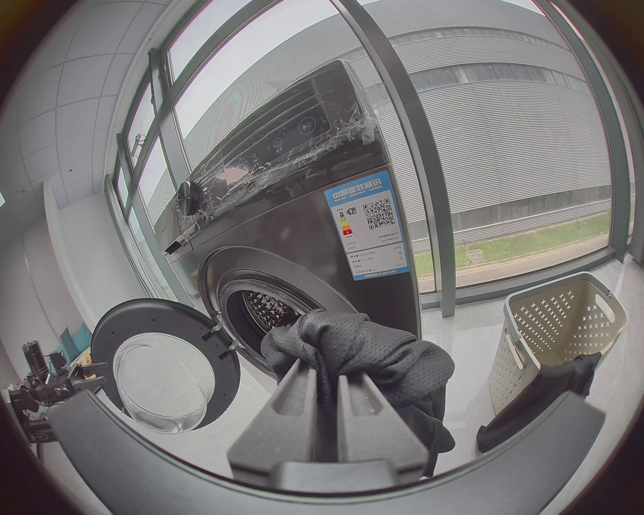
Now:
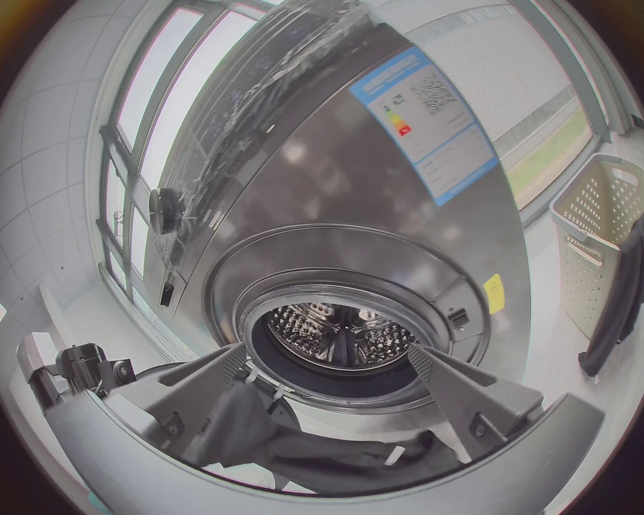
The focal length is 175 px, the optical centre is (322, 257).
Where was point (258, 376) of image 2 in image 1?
[222, 328]
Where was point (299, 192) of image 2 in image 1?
[278, 238]
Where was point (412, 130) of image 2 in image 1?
[352, 234]
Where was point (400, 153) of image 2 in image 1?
[340, 243]
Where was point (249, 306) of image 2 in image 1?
[232, 282]
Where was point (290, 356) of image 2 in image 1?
[252, 322]
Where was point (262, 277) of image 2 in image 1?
[245, 269]
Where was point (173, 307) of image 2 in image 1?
[174, 256]
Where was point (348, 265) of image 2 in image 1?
[297, 286]
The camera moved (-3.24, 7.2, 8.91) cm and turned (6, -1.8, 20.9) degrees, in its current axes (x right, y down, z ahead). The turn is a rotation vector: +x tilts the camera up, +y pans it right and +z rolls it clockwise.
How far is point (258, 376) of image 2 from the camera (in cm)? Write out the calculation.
In image 1: (222, 328)
Lens distortion: too large to triangulate
Depth: about 33.2 cm
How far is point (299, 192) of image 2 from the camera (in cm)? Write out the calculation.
In image 1: (278, 238)
Lens distortion: small
With the camera's turn undone = (278, 238) rotated by (-6, 1.8, -20.9) degrees = (283, 272)
Disparity in y = 272 - 192 = 80 px
Pixels from centre = 272 - 257 = 15 px
Depth = (focal length * move down - pixels from centre * move ahead) / disparity = (175 * 7.2 - 15 * 8.91) / 80 = (1260 - 133.65) / 80 = 1126.35 / 80 = 14.1 cm
